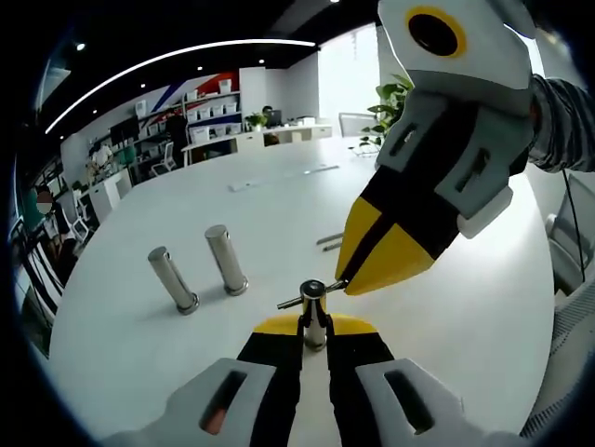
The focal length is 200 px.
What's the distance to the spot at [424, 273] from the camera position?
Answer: 17.7 cm
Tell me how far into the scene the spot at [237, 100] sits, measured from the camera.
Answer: 410.7 cm
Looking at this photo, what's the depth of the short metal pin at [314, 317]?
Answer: 10.2 cm
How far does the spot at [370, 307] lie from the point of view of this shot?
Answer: 15.1 cm
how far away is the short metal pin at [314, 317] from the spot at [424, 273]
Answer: 13.9 cm
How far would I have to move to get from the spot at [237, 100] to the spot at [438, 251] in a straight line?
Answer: 560.2 cm
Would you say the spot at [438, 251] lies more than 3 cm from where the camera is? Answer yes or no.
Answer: Yes
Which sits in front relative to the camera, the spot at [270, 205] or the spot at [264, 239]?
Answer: The spot at [264, 239]
